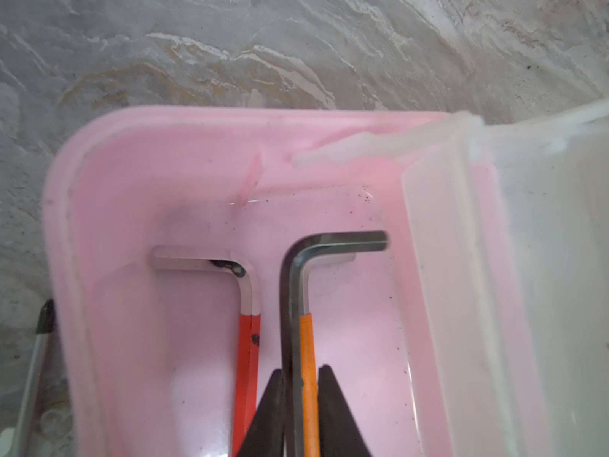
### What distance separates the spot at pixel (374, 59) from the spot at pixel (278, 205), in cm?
~13.3 centimetres

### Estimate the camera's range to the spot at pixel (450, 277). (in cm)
~7.4 centimetres

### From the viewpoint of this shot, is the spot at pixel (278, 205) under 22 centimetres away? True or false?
True

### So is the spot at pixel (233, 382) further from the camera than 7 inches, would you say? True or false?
False

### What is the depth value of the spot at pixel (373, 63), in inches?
~7.6 inches

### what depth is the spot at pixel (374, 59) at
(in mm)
~194 millimetres

